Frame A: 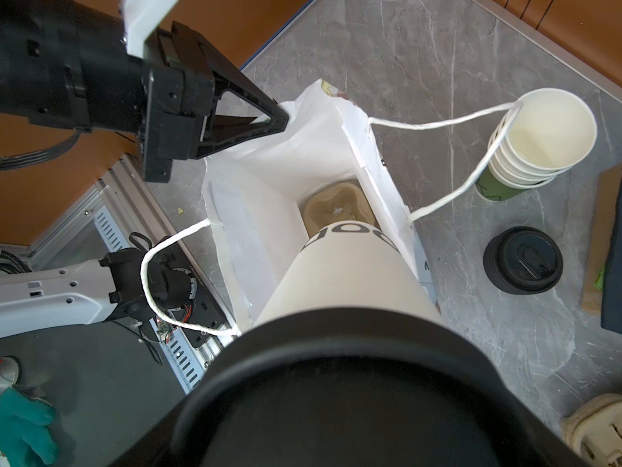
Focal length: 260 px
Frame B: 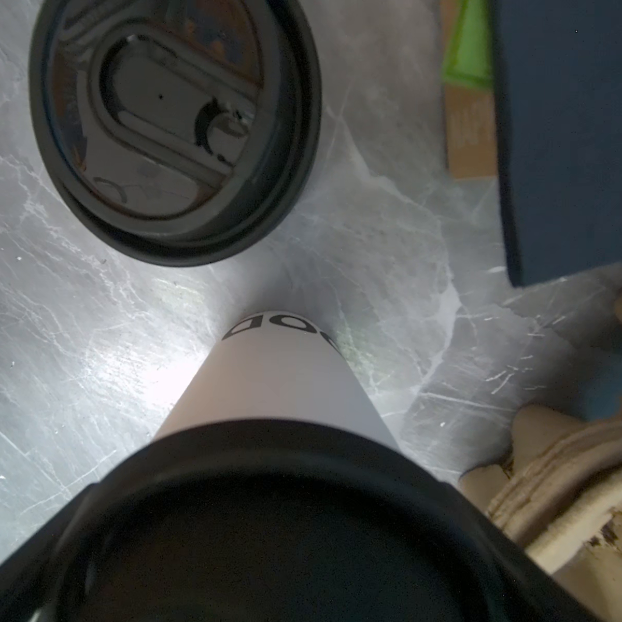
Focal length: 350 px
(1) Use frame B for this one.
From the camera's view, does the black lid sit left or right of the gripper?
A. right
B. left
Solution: B
